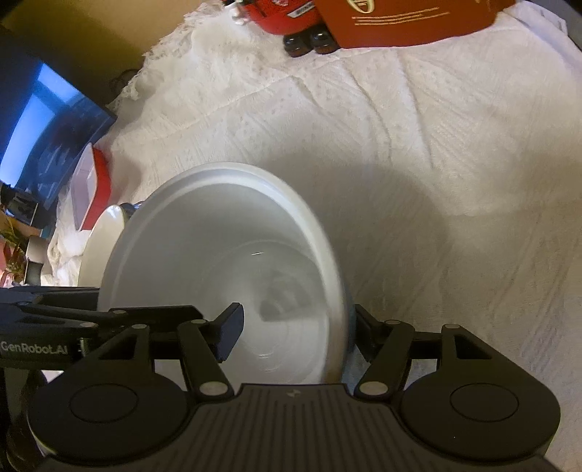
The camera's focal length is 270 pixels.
Distance of the point at (218, 125) relative to the point at (87, 156), in mm? 335
Give me the difference in range between the point at (87, 156) and the point at (175, 249), the first being farther. (Unit: mm) 269
Find the distance between the point at (362, 264) and the camera. (Unit: mm) 175
What's the distance from my viewpoint to the point at (235, 204), in mm? 131
How far back from the lens is the point at (218, 125), in mm? 320
